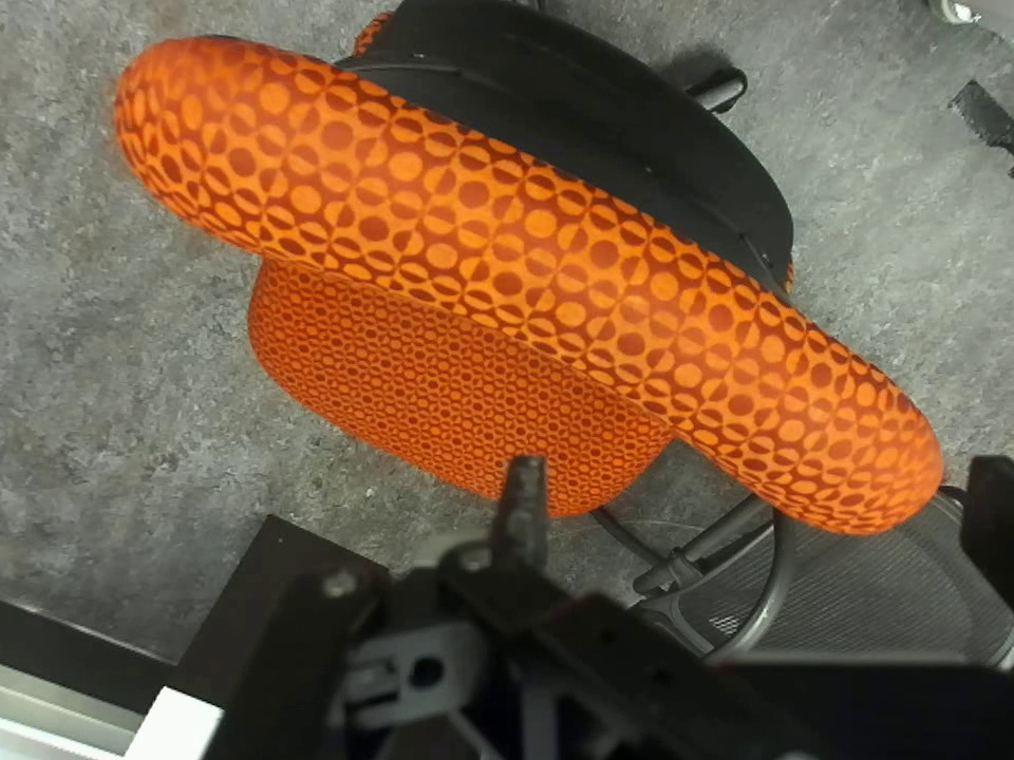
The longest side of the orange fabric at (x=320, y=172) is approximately 434 mm.
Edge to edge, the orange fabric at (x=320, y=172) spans 76 mm.
